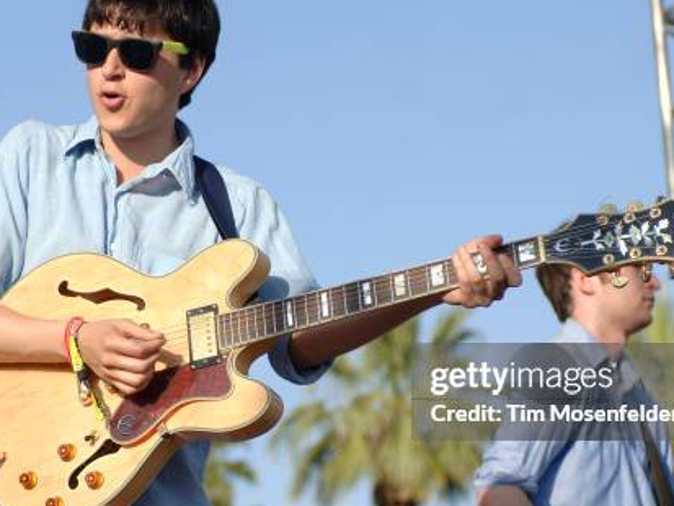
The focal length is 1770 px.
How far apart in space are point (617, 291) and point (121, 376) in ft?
7.01

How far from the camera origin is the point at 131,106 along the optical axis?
408cm

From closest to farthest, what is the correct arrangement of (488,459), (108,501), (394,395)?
(108,501), (488,459), (394,395)

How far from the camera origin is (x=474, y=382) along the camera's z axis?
5768 mm

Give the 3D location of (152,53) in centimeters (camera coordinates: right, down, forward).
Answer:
(-43, -46, 408)

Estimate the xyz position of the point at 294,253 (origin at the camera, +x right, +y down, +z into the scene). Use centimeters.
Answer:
(-10, 0, 423)

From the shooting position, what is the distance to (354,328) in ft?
13.3

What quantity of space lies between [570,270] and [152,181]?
6.72 feet

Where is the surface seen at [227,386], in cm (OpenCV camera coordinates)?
(-24, 29, 386)

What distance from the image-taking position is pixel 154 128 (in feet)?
13.6

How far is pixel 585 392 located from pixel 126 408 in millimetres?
1856

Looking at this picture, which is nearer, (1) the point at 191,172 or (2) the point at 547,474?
(1) the point at 191,172

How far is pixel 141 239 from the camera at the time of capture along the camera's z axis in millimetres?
4110

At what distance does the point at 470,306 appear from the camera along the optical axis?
3845 millimetres

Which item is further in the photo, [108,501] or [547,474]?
[547,474]

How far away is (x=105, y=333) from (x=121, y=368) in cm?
8

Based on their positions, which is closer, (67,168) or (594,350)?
(67,168)

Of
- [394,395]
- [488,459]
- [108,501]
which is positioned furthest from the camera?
[394,395]

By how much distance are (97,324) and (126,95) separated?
1.82 ft

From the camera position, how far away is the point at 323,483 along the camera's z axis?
29102 mm

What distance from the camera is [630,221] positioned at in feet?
13.2

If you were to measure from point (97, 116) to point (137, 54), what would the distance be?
7.3 inches

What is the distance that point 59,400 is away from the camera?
3982 mm
